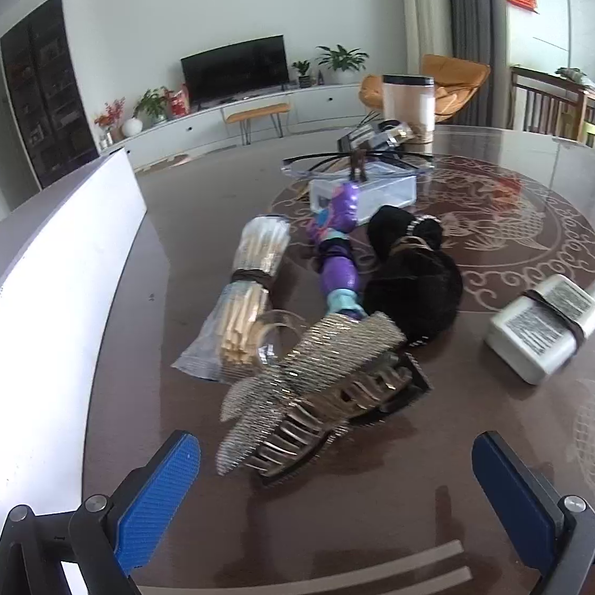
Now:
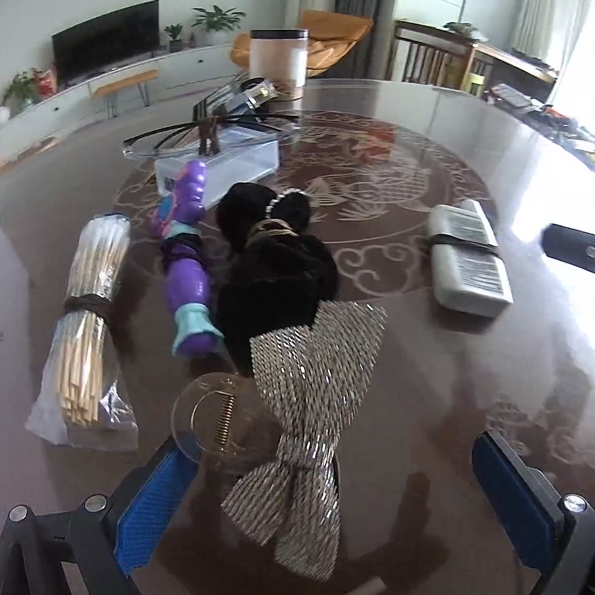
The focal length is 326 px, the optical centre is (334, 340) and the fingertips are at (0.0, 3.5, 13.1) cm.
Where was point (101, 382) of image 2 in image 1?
[261, 335]
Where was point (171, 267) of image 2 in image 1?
[326, 262]
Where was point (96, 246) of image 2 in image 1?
[262, 236]
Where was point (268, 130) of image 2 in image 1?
[406, 167]
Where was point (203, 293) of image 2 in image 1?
[353, 283]
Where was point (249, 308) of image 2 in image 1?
[391, 299]
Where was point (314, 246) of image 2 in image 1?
[446, 260]
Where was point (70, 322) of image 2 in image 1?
[238, 287]
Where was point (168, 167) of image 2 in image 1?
[322, 187]
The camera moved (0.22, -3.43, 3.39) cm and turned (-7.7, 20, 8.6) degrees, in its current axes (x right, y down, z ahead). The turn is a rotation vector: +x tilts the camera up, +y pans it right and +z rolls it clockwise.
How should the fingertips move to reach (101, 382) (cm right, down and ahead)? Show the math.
In image 1: (261, 335)
Lens distortion: too large to triangulate
Depth ≈ 12.7 cm
Right of the camera ≈ -11.2 cm
Down from the camera ≈ 2.0 cm
From the fingertips = (right, down, depth) - fingertips = (-11.2, 2.0, 12.7) - (0.0, 3.5, 13.1) = (-11.2, -1.5, -0.4) cm
Between the fingers? no
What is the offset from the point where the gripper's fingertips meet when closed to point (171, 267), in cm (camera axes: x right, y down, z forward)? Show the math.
In image 1: (326, 262)
Lens distortion: too large to triangulate
Depth ≈ 15.5 cm
Right of the camera ≈ -8.6 cm
Down from the camera ≈ -3.9 cm
From the fingertips = (right, down, depth) - fingertips = (-8.6, -3.9, 15.5) - (0.0, 3.5, 13.1) = (-8.6, -7.4, 2.4) cm
Between the fingers? no
